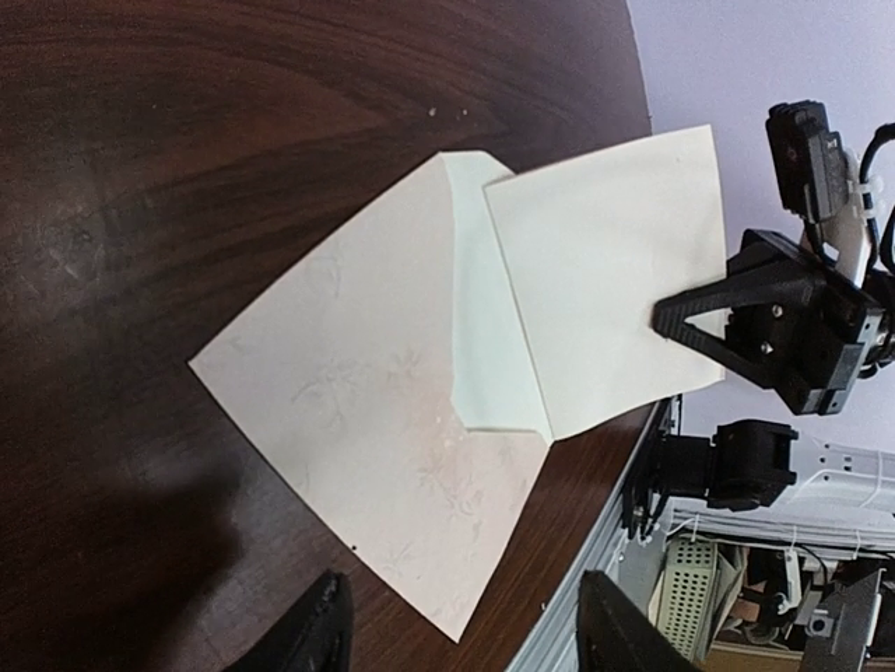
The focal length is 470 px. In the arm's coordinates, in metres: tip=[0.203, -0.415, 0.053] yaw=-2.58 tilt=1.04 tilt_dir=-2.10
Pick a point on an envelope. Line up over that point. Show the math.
Envelope: at (393, 374)
Spot straight below the gripper: (320, 540)
Error right in the image ≈ 0.030 m
Error up in the image ≈ 0.045 m
Image right, in the arm's axes = (cos(yaw), sin(yaw)) = (cos(-2.58), sin(-2.58)) = (-0.846, -0.533)
Image up, in the arm's axes = (-sin(yaw), cos(yaw)) = (0.533, -0.846)
Move = error right × image right + error up × image up = 0.030 × (-0.846, -0.533) + 0.045 × (0.533, -0.846) = (-0.001, -0.054) m
Goal = tip + move = (0.203, -0.415) + (-0.001, -0.054) = (0.202, -0.469) m
Length of the move = √((-0.001)² + (-0.054)²) = 0.054 m
Already lined up (within 0.02 m)? 0.054 ≥ 0.02, so no
